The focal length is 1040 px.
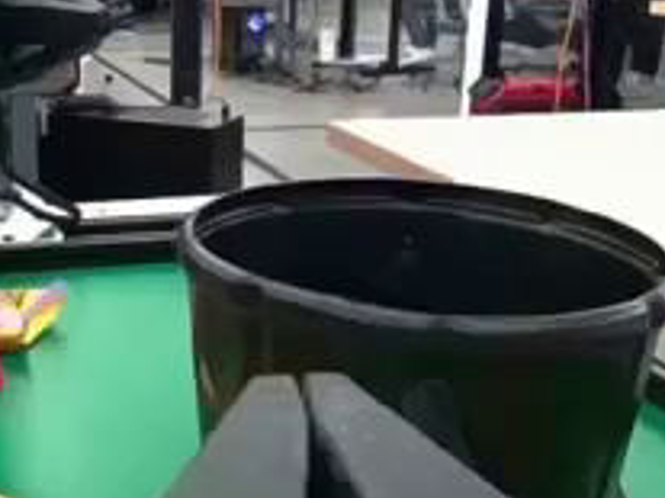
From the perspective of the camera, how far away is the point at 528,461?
327mm

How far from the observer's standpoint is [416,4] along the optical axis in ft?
18.262

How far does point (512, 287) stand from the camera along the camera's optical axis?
455mm

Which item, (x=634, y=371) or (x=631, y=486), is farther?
(x=631, y=486)

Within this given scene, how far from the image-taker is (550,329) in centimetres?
30.7

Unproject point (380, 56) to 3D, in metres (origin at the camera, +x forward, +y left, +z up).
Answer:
(5.569, -0.233, 1.013)

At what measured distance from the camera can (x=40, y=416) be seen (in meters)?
0.522

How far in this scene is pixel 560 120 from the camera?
1280 mm

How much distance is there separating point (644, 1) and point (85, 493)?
12.265ft

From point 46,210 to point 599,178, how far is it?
51.5 centimetres

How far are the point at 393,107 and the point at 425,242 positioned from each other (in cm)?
453.1

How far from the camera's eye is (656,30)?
154.34 inches

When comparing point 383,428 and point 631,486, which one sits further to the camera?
point 631,486

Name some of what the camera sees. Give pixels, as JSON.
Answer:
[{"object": "black bowl", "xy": [432, 313]}]

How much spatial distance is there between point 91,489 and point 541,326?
24.0cm

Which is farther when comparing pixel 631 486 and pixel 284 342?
pixel 631 486

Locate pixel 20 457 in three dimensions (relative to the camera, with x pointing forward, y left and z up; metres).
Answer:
(0.477, 0.147, -0.099)

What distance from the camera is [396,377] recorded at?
0.310 meters
